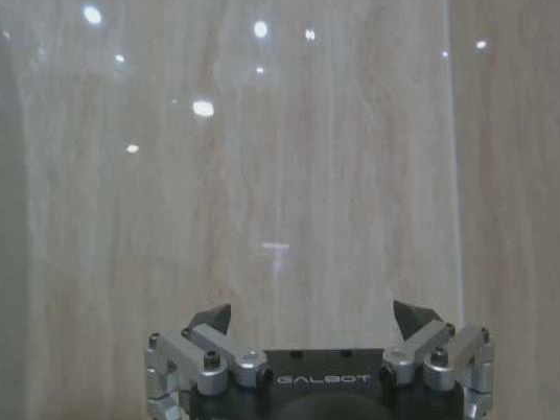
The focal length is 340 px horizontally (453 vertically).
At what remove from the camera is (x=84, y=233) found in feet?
1.550

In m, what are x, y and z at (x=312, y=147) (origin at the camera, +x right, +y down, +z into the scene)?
(0.051, -0.070, 0.506)

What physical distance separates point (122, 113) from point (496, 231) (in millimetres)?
530

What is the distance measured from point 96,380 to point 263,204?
28.1cm

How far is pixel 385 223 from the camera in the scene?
49.7 centimetres

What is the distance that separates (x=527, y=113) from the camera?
373 millimetres

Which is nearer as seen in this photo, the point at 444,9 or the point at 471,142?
the point at 471,142

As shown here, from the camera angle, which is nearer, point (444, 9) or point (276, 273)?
point (276, 273)

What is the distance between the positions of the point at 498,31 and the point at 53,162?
0.615 meters

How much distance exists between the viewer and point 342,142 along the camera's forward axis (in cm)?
50.9

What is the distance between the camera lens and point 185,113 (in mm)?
501

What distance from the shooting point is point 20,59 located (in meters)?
0.495

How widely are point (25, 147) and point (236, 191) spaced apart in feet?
0.954

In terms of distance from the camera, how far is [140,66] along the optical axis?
50.6 centimetres

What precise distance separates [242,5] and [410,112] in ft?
0.955

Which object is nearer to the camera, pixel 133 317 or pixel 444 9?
pixel 133 317

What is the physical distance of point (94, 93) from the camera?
0.497 metres

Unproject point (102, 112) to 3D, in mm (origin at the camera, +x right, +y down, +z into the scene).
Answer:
(-252, -105, 494)

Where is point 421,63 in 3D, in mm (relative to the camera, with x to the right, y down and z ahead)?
(229, -178, 528)

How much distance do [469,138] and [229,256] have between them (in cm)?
37.3

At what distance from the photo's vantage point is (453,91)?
1.687 ft
